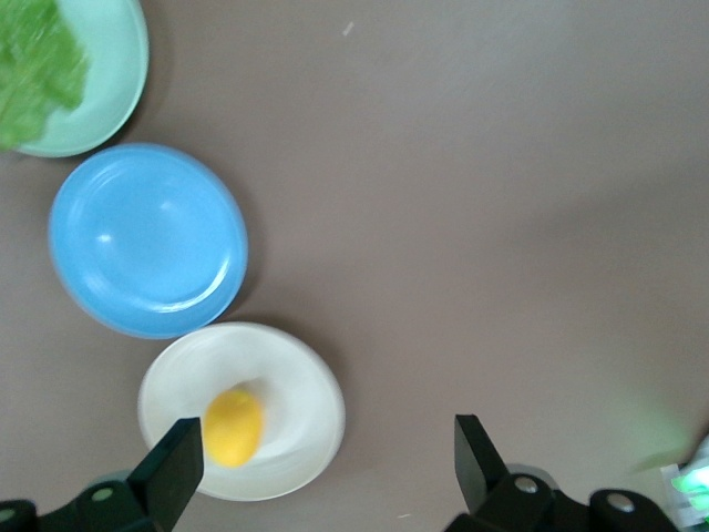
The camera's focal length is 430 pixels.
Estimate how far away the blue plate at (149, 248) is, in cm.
40.9
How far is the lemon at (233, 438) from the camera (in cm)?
44.1
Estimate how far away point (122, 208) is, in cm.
43.4
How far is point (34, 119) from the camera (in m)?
0.40
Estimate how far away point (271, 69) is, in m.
0.41
